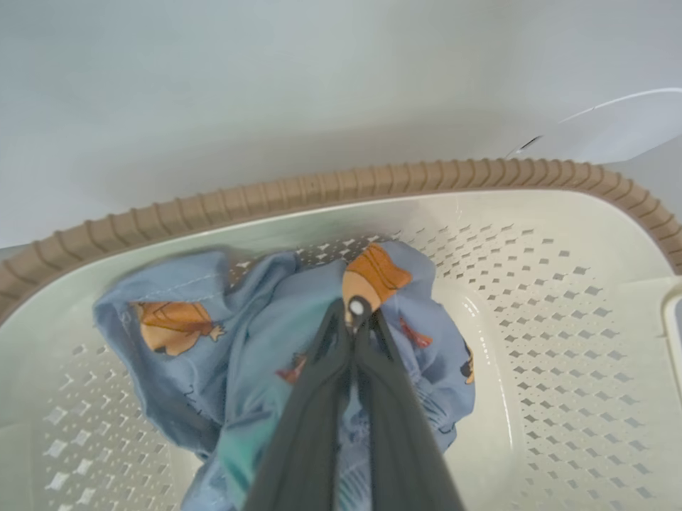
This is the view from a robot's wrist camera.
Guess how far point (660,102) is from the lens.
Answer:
Approximately 15 centimeters
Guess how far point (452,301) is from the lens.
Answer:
Approximately 27 centimeters
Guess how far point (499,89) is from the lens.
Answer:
Approximately 13 centimeters
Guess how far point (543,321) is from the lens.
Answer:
Approximately 23 centimeters
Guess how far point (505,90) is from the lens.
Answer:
Approximately 13 centimeters
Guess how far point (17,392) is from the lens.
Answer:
Approximately 11 centimeters
